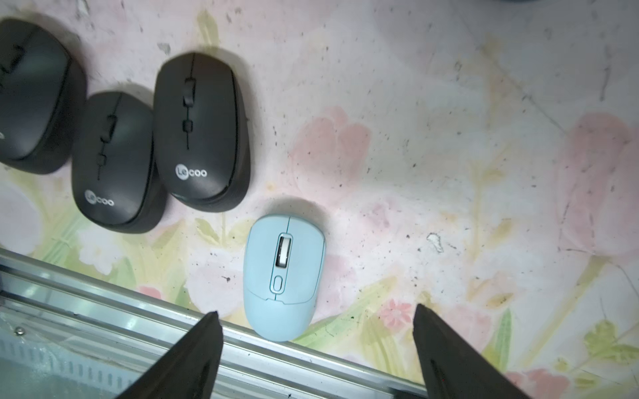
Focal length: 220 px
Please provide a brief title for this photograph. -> Computer mice on a floral surface
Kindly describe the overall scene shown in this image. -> Three black computer mice are grouped at the upper left of a pale surface with a faded floral pattern, and a single light blue mouse lies below and to the right of them. A metallic rail runs along the lower left, and two dark gripper fingers enter from the bottom edge.
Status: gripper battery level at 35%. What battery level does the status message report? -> The status message reports a battery level of 35%.
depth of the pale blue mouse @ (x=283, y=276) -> 0.15 metres
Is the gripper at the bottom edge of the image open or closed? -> The gripper is open, with its two fingers spread apart.
